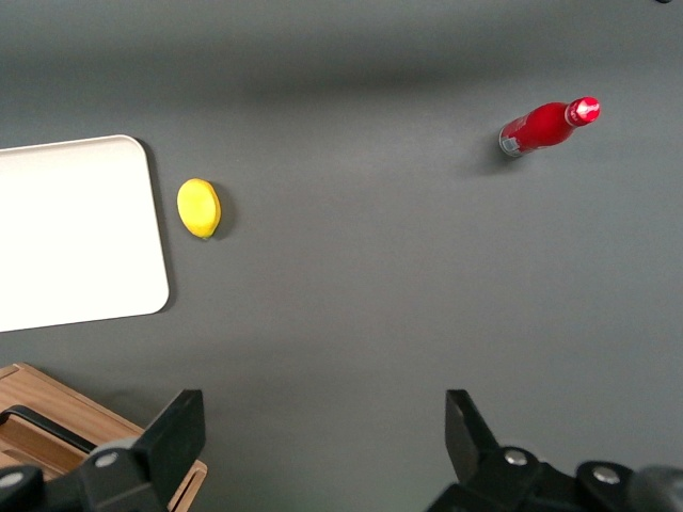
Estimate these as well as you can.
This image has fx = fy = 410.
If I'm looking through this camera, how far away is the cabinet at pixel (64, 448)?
Around 54.0 centimeters.

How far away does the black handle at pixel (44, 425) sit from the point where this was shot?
Around 53.2 centimeters.

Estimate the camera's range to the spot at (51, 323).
Around 63.2 centimeters.

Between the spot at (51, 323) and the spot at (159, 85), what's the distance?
Around 40.1 centimeters.

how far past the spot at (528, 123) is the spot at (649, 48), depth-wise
Around 10.0 centimeters.

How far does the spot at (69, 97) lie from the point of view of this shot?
Around 59.8 centimeters.

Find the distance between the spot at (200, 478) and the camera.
Around 64.1 centimeters.

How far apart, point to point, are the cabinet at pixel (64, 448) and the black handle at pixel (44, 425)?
Around 4.1 centimeters.

